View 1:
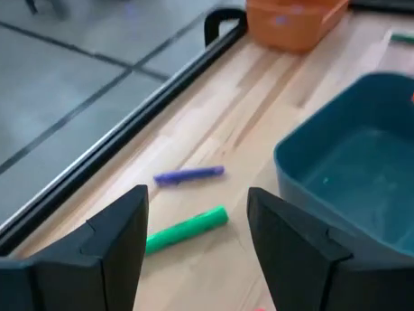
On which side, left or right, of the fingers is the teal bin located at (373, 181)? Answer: right
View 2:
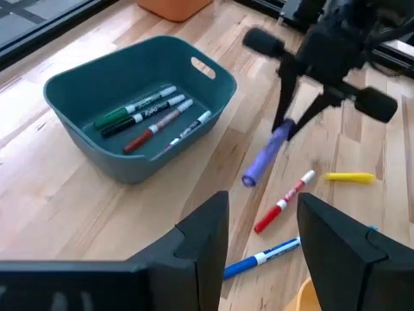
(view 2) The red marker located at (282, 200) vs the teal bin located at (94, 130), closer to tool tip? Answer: the red marker
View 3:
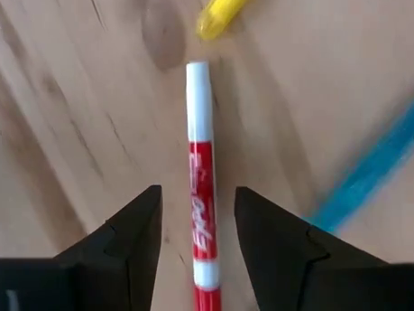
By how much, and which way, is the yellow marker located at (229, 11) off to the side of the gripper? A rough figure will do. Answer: 1 centimeter right
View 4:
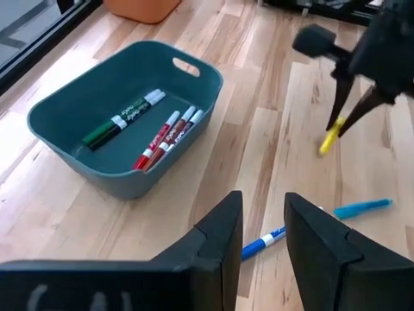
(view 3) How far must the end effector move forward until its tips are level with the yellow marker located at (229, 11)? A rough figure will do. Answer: 2 centimeters
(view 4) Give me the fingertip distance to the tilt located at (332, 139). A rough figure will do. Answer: 29 centimeters
